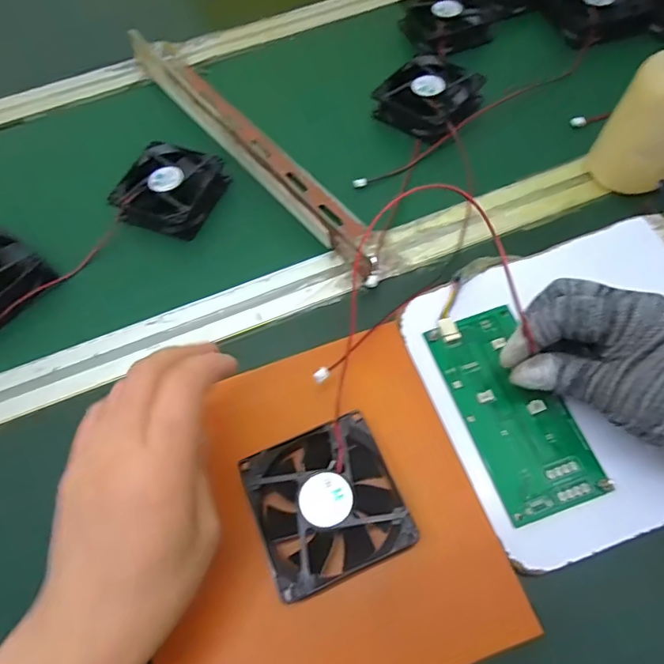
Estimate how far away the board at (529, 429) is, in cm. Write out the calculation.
Endpoints: (467, 317), (564, 511)
Physical span ≈ 14.0 cm
Apparent span = sqrt((564 - 467)^2 + (511 - 317)^2) = 217 px
Focal length ≈ 480 px
Depth = focal length * physical span / apparent span = 480 * 14.0 / 217 = 31.0 cm
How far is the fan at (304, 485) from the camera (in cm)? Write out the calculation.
Endpoints: (261, 536), (392, 479)
Physical span ≈ 8.3 cm
Apparent span = sqrt((392 - 261)^2 + (536 - 479)^2) = 143 px
Depth = focal length * physical span / apparent span = 480 * 8.3 / 143 = 27.9 cm
